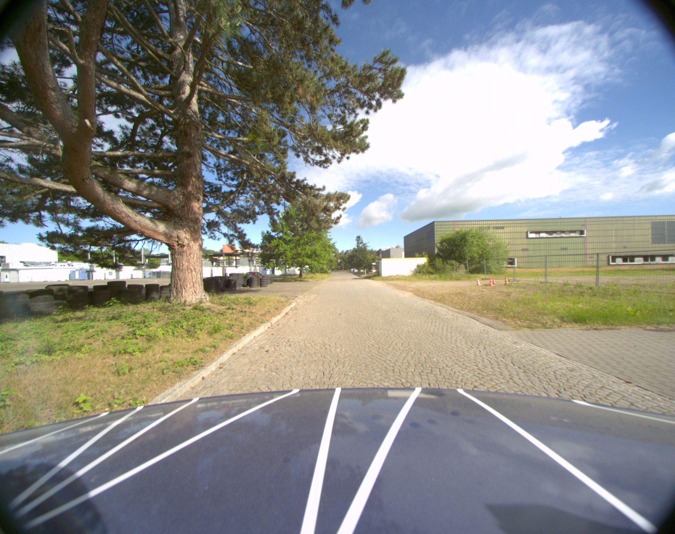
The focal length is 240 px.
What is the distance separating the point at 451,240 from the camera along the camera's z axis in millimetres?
33764

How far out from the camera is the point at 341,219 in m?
14.4

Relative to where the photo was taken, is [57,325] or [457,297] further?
[457,297]

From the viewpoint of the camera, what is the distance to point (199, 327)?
6.14 metres

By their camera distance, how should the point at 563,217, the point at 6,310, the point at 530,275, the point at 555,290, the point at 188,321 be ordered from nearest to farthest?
the point at 188,321, the point at 6,310, the point at 555,290, the point at 530,275, the point at 563,217

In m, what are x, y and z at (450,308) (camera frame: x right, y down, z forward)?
(4.28, 1.49, 9.05)

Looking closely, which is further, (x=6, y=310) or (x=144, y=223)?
(x=6, y=310)

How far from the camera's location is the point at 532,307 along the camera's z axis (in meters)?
8.83

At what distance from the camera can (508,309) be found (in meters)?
8.39

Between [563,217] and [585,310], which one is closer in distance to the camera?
[585,310]

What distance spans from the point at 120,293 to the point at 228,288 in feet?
23.3

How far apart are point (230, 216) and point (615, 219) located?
68611mm

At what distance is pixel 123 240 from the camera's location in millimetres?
8172

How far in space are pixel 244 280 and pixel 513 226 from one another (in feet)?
164

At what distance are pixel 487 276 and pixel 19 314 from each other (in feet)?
107

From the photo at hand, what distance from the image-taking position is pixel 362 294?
1447 cm

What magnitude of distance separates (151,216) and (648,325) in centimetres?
1886

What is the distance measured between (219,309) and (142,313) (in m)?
2.32

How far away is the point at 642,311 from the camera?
6.60m

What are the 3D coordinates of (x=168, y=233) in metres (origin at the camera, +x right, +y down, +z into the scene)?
(-5.25, -1.10, 7.31)

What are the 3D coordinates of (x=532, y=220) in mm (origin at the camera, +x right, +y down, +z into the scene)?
(37655, -9451, 46124)

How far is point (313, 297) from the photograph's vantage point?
14.1m

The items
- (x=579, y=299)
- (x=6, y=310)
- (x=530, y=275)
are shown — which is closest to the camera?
(x=6, y=310)
